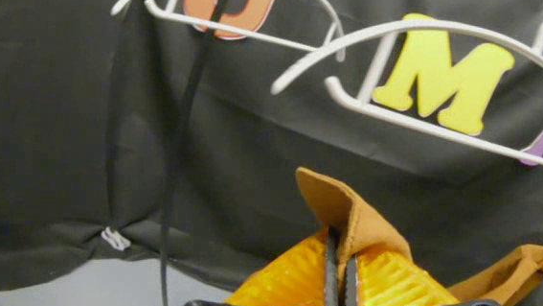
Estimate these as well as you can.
Taking 350 millimetres as the threshold, is the thin black stand pole at column 181, row 129 beyond it from the camera? Write 1 for yes and 0 for no.
Answer: 1
Is the spot at pixel column 227, row 149 less than 2000 millimetres from the camera? Write 1 for yes and 0 for no.
Answer: 1
How much distance separates the camera from the spot at pixel column 105, row 40?
Answer: 772 millimetres
Is the spot at pixel column 451, row 273 less than 410 millimetres out from the lens? Write 1 for yes and 0 for no.
Answer: 0
